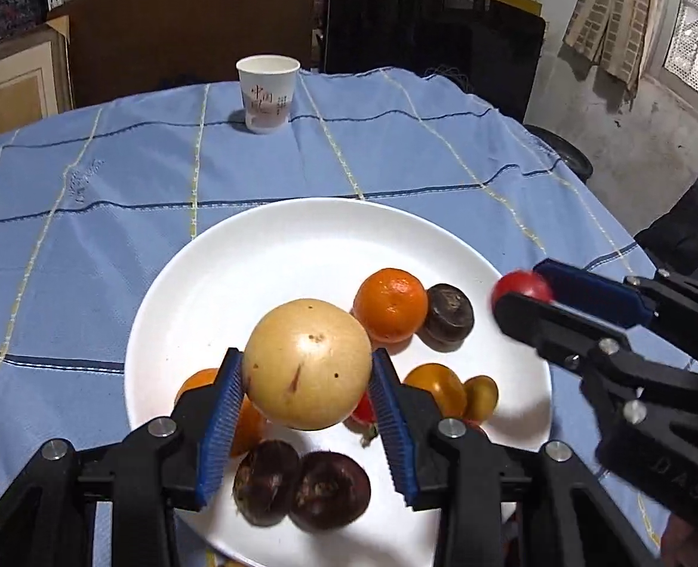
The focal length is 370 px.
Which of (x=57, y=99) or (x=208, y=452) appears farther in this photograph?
(x=57, y=99)

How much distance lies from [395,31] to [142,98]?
983 millimetres

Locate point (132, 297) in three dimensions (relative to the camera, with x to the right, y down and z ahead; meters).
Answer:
(-0.155, 0.011, 0.232)

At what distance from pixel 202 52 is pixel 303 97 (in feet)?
2.556

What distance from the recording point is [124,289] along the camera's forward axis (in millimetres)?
234

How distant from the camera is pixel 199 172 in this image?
338 millimetres

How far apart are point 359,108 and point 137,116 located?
0.310 metres

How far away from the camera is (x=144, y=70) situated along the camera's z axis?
89.4cm

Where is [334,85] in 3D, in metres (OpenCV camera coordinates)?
(-0.017, -0.310, 0.519)

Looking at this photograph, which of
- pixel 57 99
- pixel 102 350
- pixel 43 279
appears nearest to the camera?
pixel 102 350

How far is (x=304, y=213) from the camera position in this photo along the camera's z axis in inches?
10.67

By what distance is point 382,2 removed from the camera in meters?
0.953

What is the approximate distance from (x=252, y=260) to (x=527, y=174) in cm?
38.0

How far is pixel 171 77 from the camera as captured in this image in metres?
0.953

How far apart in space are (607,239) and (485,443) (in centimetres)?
41.4

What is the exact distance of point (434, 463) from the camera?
74mm

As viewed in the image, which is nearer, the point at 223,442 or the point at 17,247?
the point at 223,442

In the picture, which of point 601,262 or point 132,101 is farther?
point 132,101

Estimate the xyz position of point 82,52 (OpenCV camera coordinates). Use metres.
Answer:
(-0.816, -0.728, 0.752)

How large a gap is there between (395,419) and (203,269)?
7.10 inches

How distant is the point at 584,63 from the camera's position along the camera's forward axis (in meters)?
1.129

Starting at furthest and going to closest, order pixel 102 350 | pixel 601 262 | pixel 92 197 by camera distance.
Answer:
pixel 601 262 > pixel 92 197 > pixel 102 350

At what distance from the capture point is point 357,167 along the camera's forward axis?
0.384 m
